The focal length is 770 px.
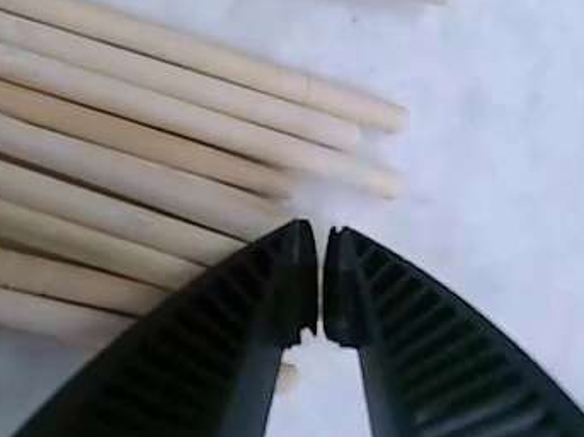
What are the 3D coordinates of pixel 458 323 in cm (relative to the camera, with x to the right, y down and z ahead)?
(2.4, 1.5, 11.0)

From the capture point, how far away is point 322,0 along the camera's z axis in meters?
0.17

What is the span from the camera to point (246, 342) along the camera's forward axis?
11.3 cm

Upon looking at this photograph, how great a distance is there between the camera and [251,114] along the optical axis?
6.12 inches

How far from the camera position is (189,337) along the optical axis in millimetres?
113

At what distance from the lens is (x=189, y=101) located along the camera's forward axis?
155 mm

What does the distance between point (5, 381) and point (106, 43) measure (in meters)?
0.07

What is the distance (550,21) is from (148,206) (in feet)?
0.33

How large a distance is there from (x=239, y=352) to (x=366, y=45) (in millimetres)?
83

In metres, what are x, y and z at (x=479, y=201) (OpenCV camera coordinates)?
(0.042, -0.004, 0.169)

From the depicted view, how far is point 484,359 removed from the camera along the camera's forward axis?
10.2cm

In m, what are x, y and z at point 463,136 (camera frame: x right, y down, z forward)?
(0.038, -0.018, 0.169)

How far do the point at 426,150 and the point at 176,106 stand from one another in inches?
2.15

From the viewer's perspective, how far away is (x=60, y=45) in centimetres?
15.2

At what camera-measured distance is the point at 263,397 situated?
121 millimetres

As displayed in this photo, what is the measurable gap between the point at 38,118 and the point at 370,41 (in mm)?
69

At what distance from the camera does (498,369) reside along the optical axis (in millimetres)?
100

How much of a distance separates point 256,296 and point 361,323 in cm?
1.8
